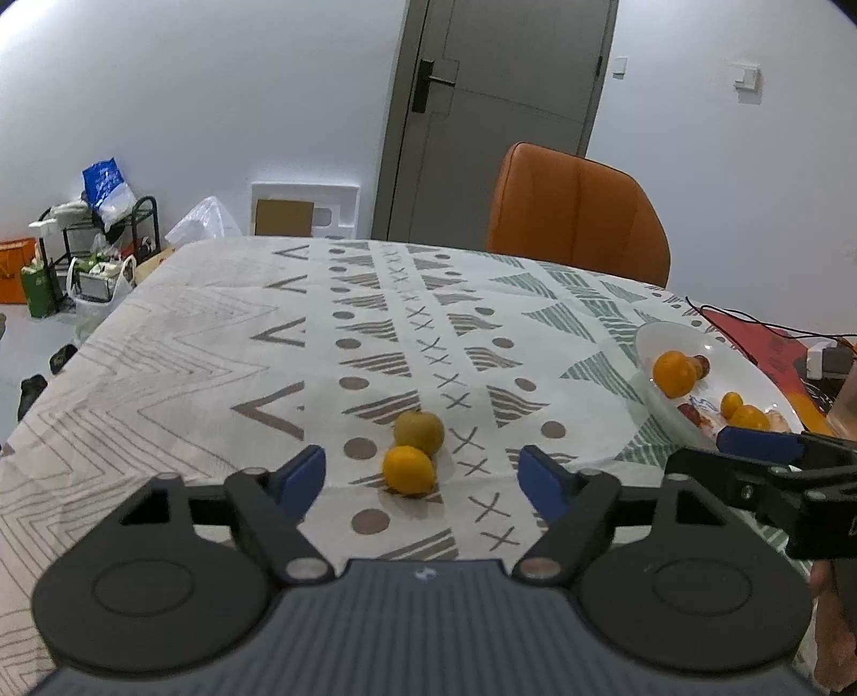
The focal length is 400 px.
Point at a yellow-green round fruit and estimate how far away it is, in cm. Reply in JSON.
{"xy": [418, 429], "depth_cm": 21.3}
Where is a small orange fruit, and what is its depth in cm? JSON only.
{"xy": [674, 373], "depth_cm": 28.9}
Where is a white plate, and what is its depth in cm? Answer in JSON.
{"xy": [733, 373], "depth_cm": 33.3}
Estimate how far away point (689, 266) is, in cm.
104.3
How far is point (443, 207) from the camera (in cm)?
165.4
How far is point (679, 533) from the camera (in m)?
0.061
